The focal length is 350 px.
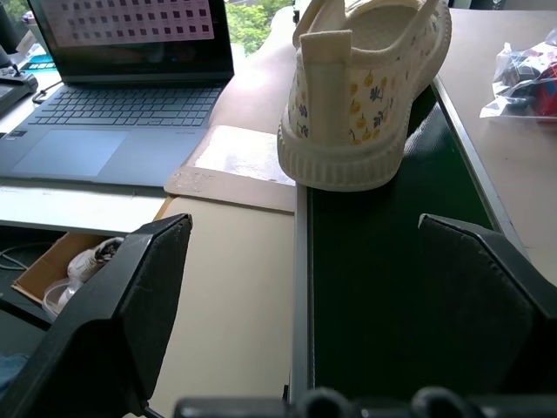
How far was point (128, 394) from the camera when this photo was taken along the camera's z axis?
0.066 m

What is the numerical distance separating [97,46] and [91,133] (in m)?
0.176

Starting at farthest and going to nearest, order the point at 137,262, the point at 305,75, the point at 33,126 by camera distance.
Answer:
the point at 33,126, the point at 305,75, the point at 137,262

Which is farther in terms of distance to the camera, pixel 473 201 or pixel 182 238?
pixel 473 201

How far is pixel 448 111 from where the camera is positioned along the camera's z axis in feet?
0.672

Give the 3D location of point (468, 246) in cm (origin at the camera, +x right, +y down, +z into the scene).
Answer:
(4.4, 0.8, 7.8)

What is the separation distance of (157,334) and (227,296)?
0.134m

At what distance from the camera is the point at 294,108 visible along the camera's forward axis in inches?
6.42

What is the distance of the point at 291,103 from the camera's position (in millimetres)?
167

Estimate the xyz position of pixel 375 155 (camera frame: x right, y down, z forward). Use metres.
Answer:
(0.046, -0.026, 0.158)

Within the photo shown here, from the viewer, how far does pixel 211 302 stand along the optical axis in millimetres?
202

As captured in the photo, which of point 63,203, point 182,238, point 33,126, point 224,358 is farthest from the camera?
point 33,126

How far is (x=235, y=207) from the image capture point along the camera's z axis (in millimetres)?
252

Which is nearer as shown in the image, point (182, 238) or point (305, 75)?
point (182, 238)

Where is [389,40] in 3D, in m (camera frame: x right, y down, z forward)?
(0.049, -0.074, 0.148)

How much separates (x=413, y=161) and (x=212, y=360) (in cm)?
15.0

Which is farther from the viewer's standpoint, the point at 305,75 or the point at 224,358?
the point at 224,358

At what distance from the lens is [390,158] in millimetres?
163

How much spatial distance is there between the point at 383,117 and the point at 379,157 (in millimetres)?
18

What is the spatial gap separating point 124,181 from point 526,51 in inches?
17.05

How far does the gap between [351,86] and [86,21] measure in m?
0.552

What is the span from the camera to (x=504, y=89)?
0.306 meters

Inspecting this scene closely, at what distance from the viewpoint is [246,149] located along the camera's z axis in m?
0.296
